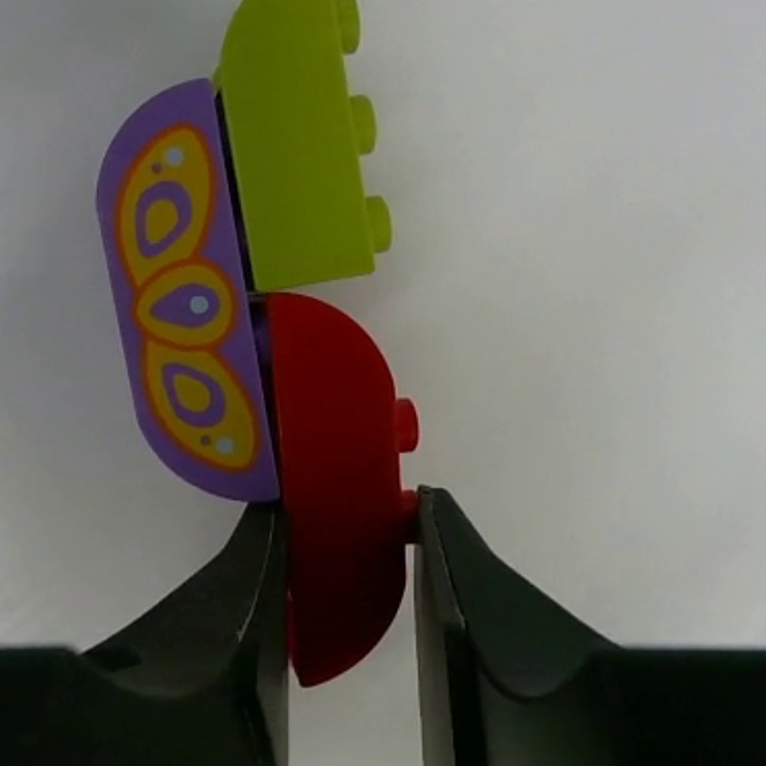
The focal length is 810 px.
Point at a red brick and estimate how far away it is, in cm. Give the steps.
Pixel: (326, 408)
Edge pixels: (336, 310), (362, 659)
Size in the image = √((362 - 336)² + (659 - 310)²) = 350 px
Real size ≈ 5.7 cm
Distance = focal length × real size / size in the image = 810 × 5.7 / 350 = 13.2 cm
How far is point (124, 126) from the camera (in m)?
0.118
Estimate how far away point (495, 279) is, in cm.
18.5
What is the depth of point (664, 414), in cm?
20.8
